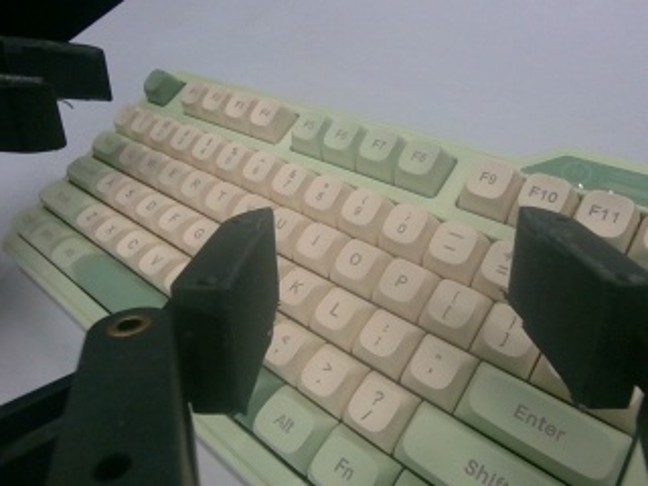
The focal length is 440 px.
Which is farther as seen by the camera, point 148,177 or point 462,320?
point 148,177

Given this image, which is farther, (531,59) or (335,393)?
(531,59)

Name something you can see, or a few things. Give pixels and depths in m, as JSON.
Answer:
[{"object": "Enter key", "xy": [531, 416], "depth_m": 0.110}]

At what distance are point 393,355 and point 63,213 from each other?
0.188 meters

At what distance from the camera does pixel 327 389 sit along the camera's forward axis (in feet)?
0.438

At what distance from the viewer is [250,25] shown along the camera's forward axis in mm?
355

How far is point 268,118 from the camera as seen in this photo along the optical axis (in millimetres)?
208

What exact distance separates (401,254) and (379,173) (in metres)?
0.038

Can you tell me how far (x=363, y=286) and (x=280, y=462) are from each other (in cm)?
6.0

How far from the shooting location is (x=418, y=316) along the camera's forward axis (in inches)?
5.46

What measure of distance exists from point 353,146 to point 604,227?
0.319ft

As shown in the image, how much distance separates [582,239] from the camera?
0.080m

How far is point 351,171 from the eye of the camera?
184mm

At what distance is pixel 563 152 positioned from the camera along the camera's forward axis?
151 millimetres

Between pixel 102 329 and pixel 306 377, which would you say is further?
pixel 306 377

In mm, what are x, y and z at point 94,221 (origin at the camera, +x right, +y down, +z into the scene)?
(-108, -10, 219)

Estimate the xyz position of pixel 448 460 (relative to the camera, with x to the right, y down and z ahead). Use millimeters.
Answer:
(32, 57, 112)

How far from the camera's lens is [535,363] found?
0.117 m
